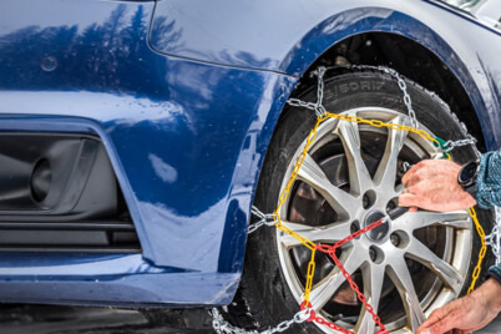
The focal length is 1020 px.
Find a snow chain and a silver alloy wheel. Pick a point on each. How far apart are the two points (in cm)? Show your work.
Snow chain: at (328, 249), depth: about 199.3 cm
Silver alloy wheel: at (380, 249), depth: about 204.9 cm
Difference in the image plane: about 10.2 cm
Depth difference = 204.9 - 199.3 = 5.6 cm
Straight-line distance = sqrt(difference in the image plane^2 + depth difference^2) = sqrt(10.2^2 + 5.6^2) = 11.6 cm
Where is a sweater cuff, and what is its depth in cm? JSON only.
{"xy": [491, 185], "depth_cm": 171.3}
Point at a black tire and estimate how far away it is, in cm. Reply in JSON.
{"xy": [264, 259], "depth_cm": 188.6}
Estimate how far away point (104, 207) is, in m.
1.767
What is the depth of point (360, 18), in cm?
197.1
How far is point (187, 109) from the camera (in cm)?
176.5
